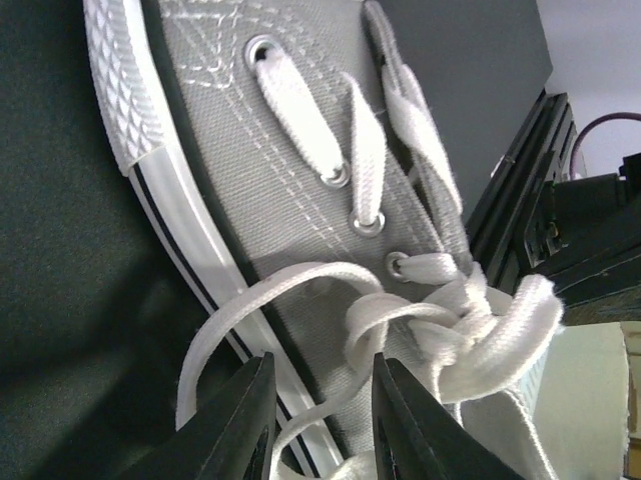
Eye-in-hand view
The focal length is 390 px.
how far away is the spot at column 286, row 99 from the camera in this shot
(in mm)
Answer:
92
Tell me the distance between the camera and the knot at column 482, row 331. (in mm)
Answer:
91
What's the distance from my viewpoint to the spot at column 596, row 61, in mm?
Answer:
526
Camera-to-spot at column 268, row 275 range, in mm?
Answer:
101
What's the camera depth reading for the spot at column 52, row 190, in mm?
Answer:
91
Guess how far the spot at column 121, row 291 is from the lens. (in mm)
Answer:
100
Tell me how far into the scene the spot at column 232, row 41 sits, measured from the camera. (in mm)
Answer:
87
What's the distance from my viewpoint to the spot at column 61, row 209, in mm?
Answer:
92
